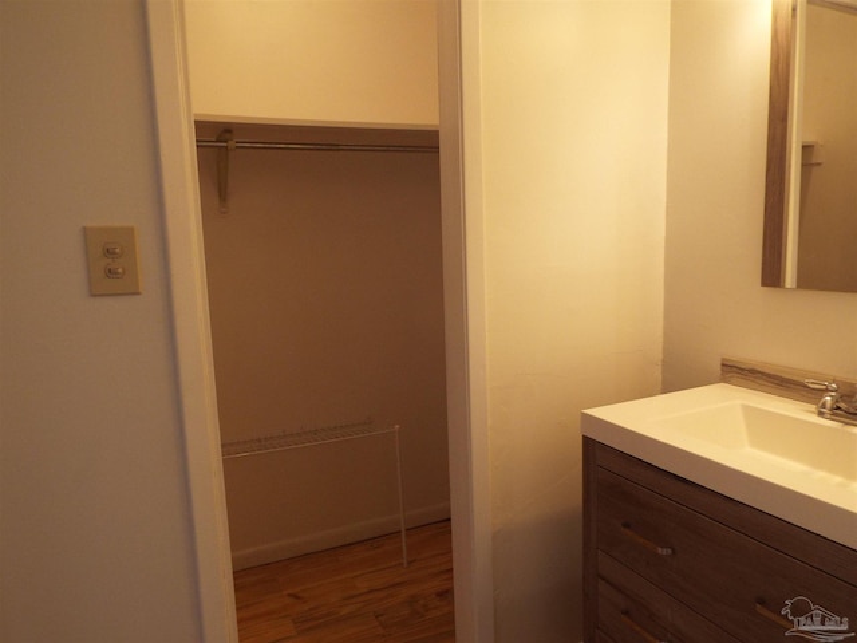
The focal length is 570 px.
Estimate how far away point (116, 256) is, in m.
1.041
